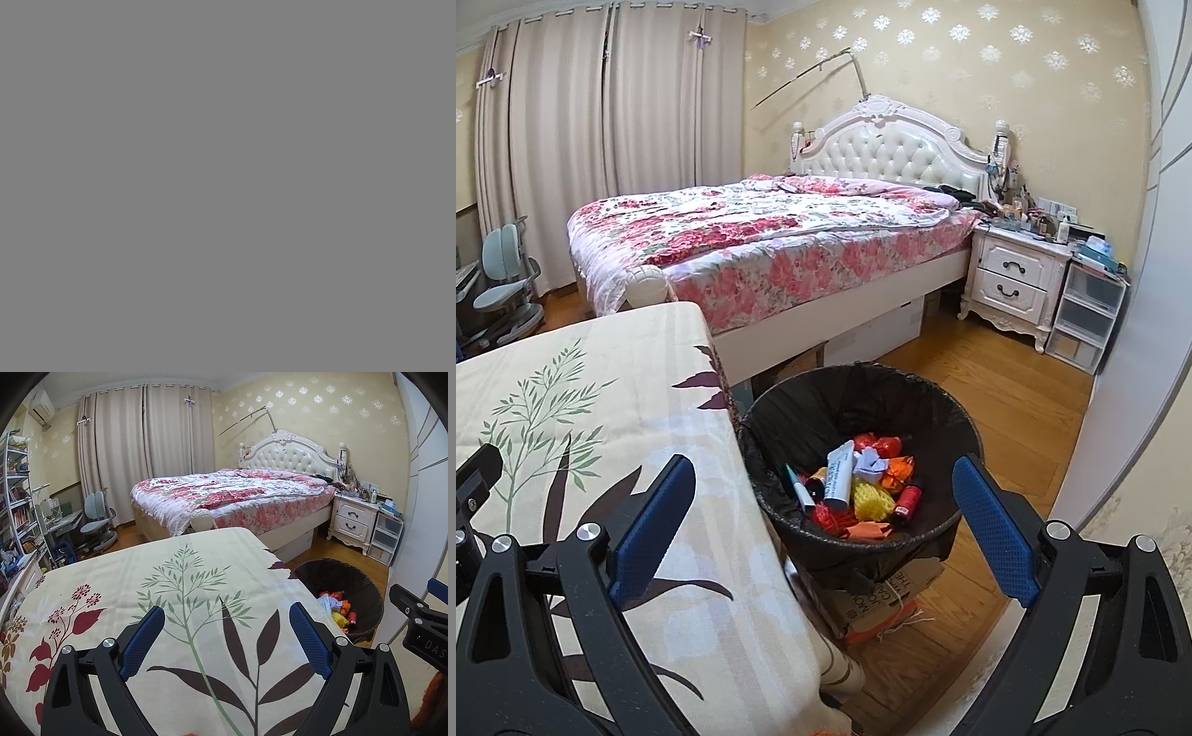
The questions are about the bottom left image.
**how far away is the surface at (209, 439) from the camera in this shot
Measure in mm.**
In this image, the depth of the surface at (209, 439) is roughly 2792 millimeters.

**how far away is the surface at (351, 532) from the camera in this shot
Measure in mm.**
In this image, the depth of the surface at (351, 532) is roughly 1489 millimeters.

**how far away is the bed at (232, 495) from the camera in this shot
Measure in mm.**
In this image, the depth of the bed at (232, 495) is roughly 873 millimeters.

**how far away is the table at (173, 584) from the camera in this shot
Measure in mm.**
In this image, the depth of the table at (173, 584) is roughly 298 millimeters.

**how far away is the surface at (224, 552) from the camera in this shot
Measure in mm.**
In this image, the depth of the surface at (224, 552) is roughly 389 millimeters.

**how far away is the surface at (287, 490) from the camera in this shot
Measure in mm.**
In this image, the depth of the surface at (287, 490) is roughly 1113 millimeters.

